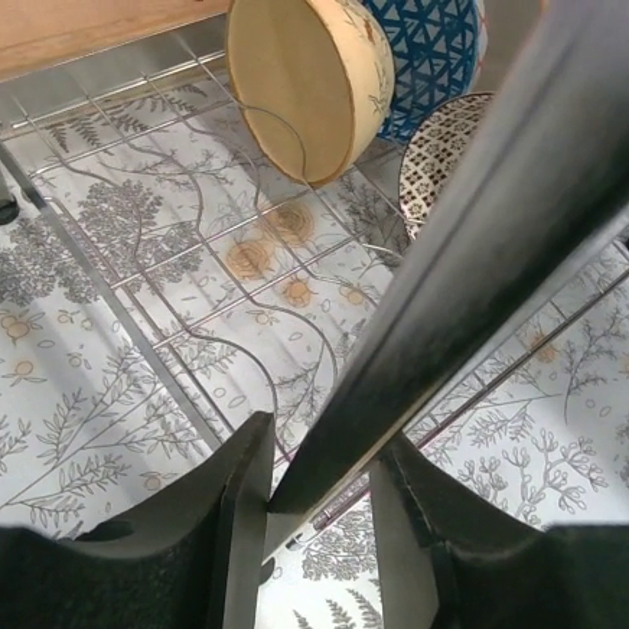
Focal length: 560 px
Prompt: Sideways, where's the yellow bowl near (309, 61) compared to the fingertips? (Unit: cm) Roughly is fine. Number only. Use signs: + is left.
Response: 1

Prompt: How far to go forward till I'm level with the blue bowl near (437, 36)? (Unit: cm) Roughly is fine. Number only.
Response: 28

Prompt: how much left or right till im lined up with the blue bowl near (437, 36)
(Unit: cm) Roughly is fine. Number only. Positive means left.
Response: -7

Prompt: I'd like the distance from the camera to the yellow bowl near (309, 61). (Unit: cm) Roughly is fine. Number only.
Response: 32

